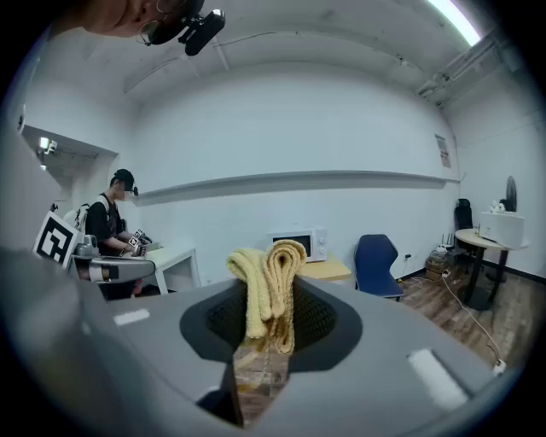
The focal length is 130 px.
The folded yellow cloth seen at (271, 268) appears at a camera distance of 0.101 meters.
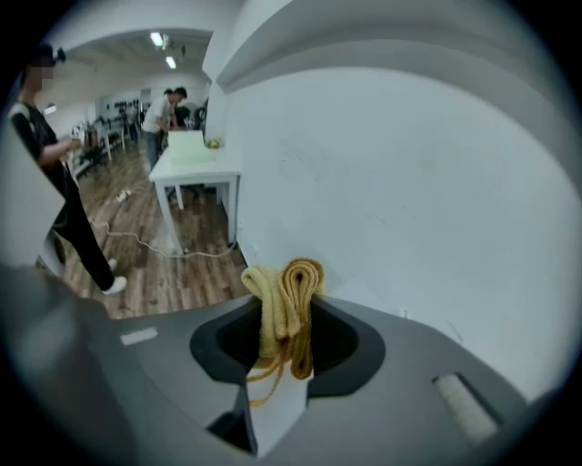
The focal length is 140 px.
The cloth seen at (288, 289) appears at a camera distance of 0.092 meters.
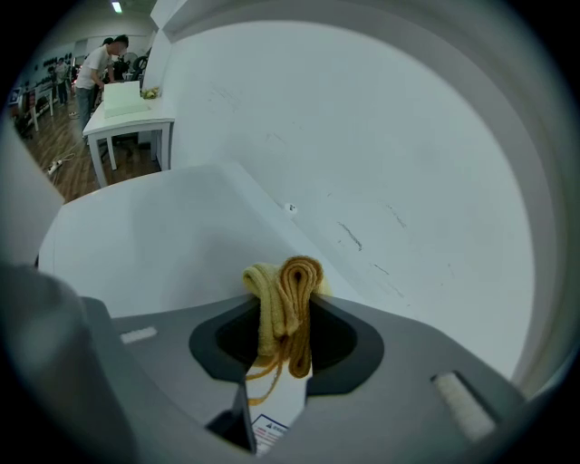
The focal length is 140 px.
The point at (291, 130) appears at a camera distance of 0.267 meters.
